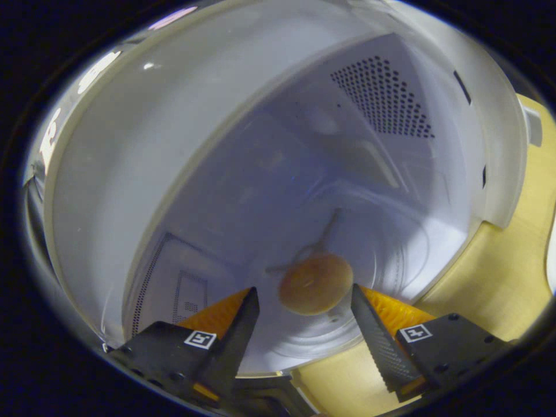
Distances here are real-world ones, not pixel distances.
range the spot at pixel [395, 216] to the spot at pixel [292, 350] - 0.222 m.
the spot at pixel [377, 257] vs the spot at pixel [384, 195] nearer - The spot at pixel [377, 257].
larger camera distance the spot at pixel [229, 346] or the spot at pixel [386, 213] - The spot at pixel [386, 213].
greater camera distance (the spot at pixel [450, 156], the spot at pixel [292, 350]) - The spot at pixel [292, 350].
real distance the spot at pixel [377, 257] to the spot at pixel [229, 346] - 0.168 m.
